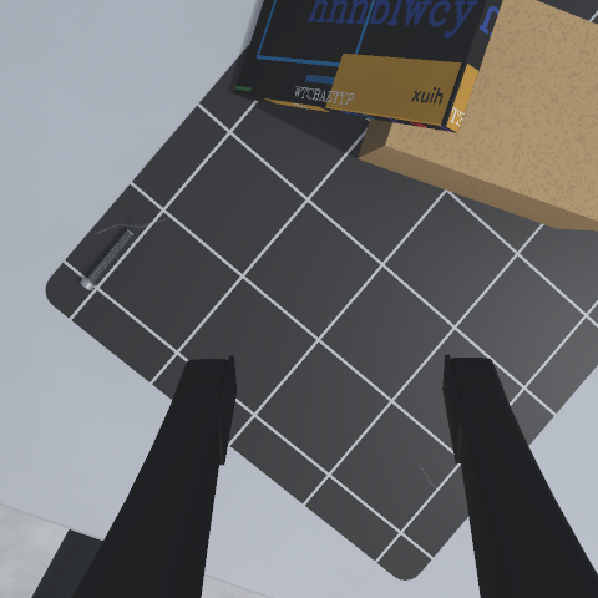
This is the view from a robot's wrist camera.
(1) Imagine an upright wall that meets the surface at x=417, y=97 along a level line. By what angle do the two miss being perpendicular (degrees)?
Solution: 55°.
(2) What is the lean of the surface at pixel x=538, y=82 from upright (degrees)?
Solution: 90°.
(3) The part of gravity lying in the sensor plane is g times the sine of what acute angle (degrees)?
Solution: 7°.
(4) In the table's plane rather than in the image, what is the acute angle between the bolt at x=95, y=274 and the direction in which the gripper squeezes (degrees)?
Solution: 50°.
